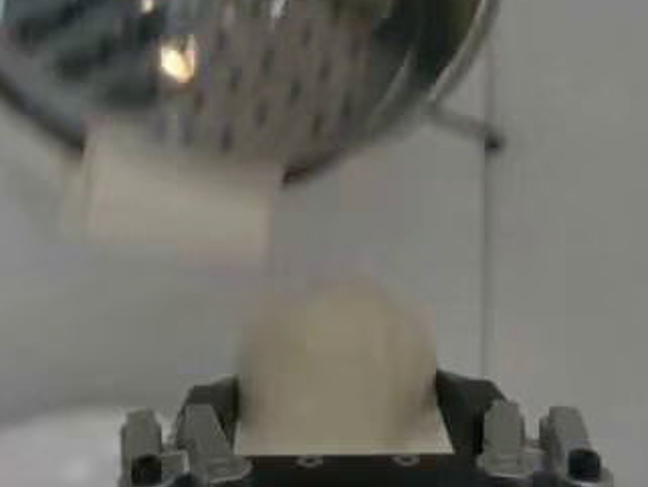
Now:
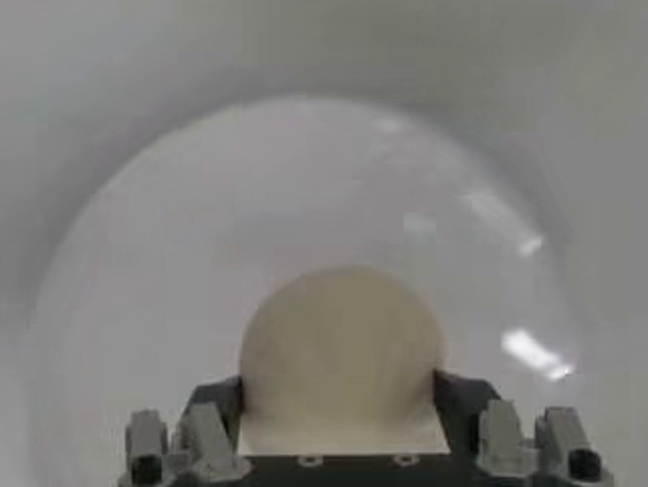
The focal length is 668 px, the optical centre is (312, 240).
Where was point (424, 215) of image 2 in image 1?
hidden
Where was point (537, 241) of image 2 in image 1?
out of view
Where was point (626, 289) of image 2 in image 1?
out of view
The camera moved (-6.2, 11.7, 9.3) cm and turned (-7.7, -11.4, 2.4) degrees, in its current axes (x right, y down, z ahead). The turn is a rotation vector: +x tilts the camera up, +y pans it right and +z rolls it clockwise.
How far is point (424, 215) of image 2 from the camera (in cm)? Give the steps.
Same point in image 1: hidden, so can't triangulate
Depth by eye ≈ 37.5 cm
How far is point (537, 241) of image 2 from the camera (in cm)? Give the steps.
Same point in image 1: out of view, so can't triangulate
Depth by eye ≈ 37.7 cm
